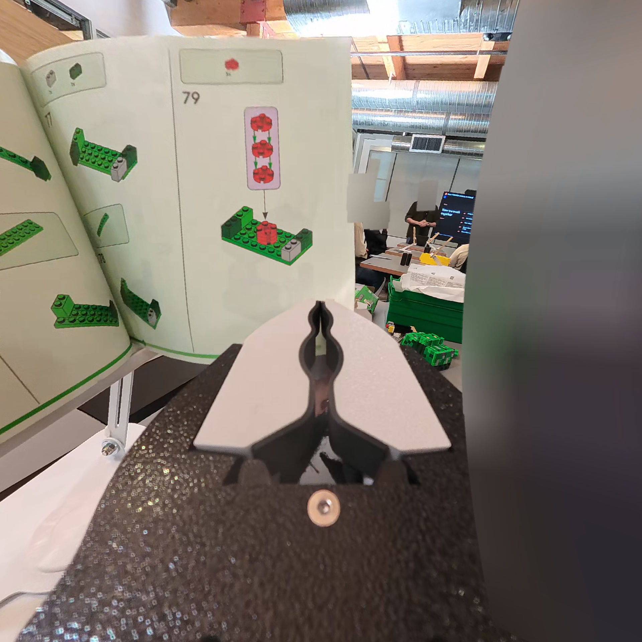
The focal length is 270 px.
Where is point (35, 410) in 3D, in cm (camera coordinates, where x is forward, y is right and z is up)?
(12.9, -13.7, -4.3)

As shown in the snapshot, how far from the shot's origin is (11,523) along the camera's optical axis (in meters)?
0.228

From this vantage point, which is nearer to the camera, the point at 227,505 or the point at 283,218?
the point at 227,505

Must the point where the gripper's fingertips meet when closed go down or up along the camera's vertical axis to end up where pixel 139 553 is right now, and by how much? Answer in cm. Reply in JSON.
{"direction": "down", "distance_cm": 4.7}

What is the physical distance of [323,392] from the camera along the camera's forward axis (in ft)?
0.636

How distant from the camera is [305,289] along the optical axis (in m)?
0.143

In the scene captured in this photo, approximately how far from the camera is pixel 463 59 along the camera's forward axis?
389.0cm

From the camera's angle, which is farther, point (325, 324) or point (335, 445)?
point (325, 324)

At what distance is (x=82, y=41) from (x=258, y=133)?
0.327 feet

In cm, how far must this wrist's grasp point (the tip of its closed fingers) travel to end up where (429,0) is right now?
308.4

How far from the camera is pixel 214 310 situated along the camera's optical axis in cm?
15.0

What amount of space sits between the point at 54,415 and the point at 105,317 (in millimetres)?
59

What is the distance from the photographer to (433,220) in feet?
12.409

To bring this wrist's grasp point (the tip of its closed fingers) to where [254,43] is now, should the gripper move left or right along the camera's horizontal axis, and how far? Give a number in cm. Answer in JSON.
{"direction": "left", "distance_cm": 3.2}

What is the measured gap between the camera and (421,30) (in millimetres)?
2318

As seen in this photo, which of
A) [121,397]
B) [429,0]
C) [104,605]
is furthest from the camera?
[429,0]

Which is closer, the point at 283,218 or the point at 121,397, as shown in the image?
the point at 283,218

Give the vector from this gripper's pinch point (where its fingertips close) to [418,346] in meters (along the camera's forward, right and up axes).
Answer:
(0.513, 0.238, -0.071)

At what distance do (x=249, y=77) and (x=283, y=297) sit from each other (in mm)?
106

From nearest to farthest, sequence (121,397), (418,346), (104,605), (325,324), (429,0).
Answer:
1. (104,605)
2. (325,324)
3. (121,397)
4. (418,346)
5. (429,0)

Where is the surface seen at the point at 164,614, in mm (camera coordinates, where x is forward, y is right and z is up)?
(38, -22, -42)

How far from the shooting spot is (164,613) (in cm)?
3.8

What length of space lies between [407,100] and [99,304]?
17.864 feet

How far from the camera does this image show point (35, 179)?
0.145 m

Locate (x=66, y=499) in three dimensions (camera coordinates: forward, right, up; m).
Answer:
(0.248, -0.234, -0.164)

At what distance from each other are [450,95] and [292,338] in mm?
5400

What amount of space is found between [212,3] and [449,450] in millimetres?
5000
